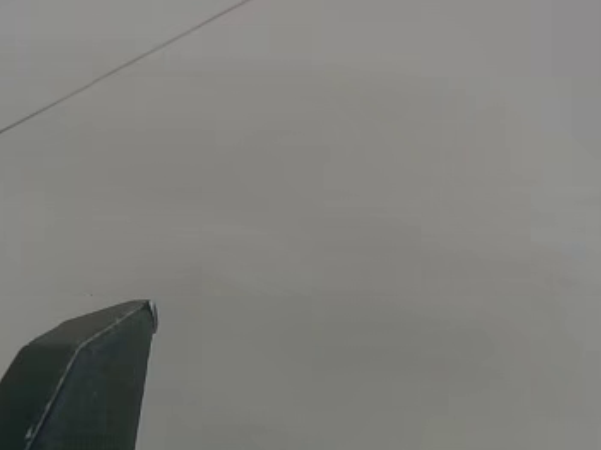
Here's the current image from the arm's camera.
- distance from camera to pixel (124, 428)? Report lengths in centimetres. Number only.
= 8.5
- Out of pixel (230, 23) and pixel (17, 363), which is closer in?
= pixel (17, 363)
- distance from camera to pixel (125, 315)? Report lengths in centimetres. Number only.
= 9.1
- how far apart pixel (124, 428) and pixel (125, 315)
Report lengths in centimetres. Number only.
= 1.5
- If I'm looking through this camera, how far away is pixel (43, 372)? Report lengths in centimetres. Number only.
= 6.9
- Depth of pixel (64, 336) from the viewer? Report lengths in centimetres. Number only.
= 7.8
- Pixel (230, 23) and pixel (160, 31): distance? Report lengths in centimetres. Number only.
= 2.2
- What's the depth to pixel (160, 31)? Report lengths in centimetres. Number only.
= 21.5
